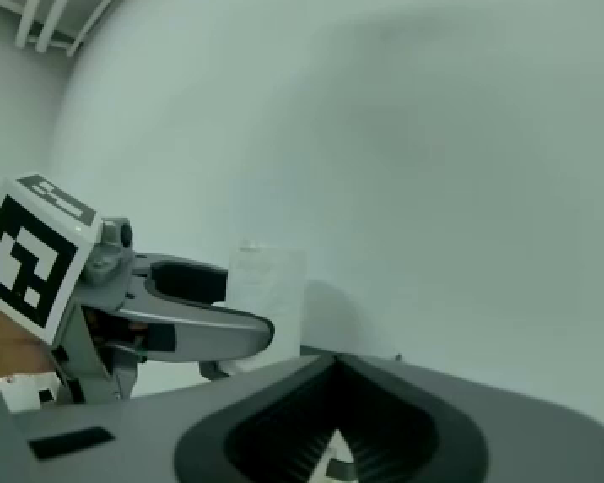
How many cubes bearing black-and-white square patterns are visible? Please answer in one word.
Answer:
One
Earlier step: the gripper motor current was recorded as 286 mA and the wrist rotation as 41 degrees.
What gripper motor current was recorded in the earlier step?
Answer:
286 mA
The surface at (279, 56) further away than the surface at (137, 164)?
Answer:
No.
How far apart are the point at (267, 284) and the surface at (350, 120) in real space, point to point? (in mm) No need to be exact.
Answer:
184 mm.
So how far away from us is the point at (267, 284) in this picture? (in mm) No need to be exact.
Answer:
184 mm.
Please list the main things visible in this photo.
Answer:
Grippers, a patterned cube, a white object, a pale wall and overhead pipes
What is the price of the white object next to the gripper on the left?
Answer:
The price of the white object cannot be determined from the photo.
